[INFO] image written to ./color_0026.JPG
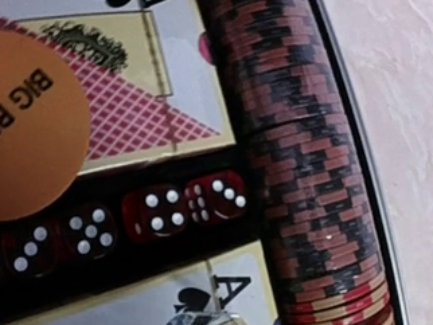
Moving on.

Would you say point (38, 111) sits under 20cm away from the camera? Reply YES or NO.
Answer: YES
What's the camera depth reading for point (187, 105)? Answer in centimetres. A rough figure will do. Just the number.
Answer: 15
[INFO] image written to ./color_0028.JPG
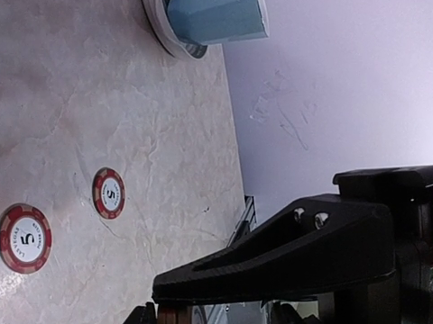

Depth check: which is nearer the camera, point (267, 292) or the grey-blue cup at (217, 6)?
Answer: point (267, 292)
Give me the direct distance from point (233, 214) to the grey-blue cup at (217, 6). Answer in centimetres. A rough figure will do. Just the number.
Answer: 39
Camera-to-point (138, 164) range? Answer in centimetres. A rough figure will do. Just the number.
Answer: 29
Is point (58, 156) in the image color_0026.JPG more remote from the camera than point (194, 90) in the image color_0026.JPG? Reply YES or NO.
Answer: NO
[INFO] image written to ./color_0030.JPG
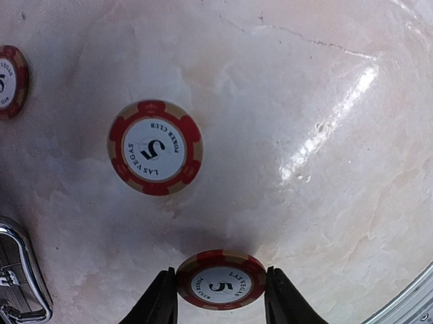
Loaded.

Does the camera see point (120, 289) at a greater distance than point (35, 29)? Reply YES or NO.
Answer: YES
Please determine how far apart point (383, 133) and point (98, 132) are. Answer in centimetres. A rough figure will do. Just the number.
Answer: 13
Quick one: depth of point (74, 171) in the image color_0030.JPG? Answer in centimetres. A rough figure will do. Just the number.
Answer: 10
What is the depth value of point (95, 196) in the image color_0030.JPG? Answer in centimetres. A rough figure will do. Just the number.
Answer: 10
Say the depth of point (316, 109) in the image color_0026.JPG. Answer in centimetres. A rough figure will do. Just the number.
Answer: 15
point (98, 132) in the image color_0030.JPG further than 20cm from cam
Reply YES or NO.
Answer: NO
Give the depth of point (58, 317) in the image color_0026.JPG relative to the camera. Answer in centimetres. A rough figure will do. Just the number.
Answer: 11
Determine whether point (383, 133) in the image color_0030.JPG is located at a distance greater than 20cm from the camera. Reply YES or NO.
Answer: NO
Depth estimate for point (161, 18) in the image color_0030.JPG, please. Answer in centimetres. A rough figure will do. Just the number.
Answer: 8
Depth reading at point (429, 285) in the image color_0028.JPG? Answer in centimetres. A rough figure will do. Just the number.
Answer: 8
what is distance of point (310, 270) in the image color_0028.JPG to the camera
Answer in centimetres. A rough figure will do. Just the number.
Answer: 9
